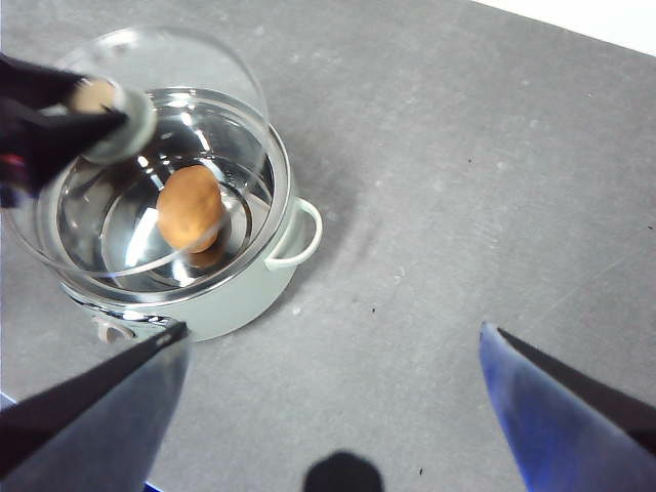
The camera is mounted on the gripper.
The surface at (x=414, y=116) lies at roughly 63.6 cm from the camera.
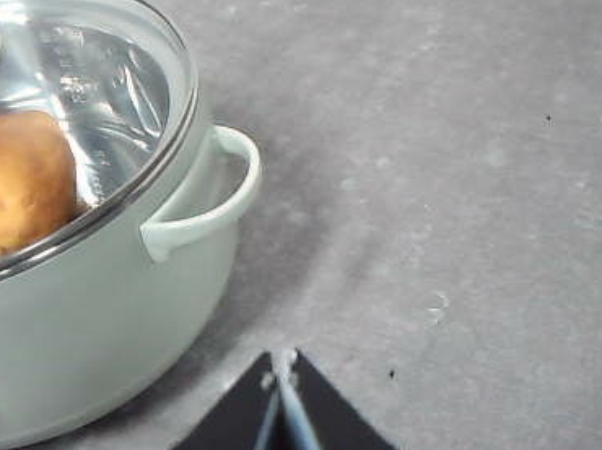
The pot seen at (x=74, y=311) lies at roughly 31.0 cm from the camera.
